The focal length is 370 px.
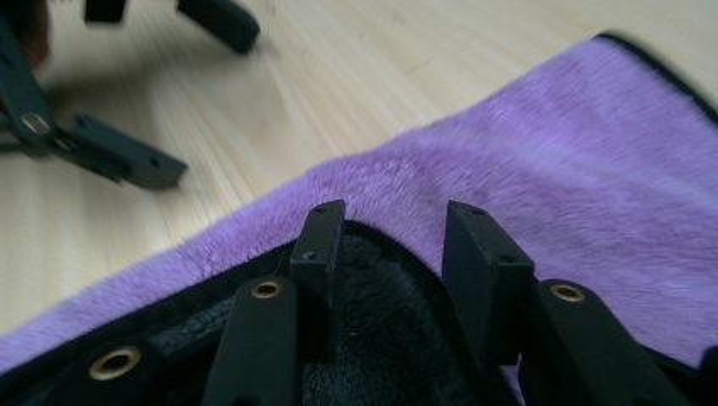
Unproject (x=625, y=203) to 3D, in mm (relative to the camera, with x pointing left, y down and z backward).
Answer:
(-91, 0, -124)

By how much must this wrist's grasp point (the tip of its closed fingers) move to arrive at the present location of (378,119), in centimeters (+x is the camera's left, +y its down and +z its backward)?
(-0.1, -4.6, -6.0)

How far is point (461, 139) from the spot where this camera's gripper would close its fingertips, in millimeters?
57

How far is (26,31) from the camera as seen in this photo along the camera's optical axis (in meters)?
0.138

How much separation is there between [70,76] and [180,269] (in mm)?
189

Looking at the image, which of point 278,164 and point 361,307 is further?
point 278,164

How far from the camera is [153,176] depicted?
0.146 m

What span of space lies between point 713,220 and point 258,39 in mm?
224

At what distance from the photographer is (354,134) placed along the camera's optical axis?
6.63 inches

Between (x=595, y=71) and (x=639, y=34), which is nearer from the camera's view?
(x=595, y=71)

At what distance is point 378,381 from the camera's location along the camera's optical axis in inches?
3.25

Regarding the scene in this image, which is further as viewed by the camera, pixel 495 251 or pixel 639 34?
pixel 639 34

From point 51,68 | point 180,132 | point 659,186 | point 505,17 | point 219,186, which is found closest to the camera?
point 659,186

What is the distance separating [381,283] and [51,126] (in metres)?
0.123

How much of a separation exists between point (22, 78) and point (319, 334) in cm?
13.4

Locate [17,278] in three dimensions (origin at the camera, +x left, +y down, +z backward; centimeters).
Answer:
(13.8, 3.1, -14.8)

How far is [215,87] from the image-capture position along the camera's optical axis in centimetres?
19.8

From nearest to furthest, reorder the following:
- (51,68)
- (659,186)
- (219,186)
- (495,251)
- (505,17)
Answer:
1. (495,251)
2. (659,186)
3. (219,186)
4. (505,17)
5. (51,68)

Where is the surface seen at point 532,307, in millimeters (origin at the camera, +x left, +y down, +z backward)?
(-31, 19, -66)

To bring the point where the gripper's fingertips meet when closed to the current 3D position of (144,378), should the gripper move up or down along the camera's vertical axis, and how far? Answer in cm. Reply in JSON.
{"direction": "down", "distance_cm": 1.9}

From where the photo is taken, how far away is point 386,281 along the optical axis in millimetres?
93

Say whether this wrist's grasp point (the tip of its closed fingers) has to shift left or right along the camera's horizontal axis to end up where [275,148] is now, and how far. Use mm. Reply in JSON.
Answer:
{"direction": "left", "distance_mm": 47}

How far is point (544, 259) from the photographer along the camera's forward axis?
0.100 meters

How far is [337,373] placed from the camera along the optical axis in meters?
0.085

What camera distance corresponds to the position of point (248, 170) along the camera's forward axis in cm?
16.4

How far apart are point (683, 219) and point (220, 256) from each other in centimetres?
14.8
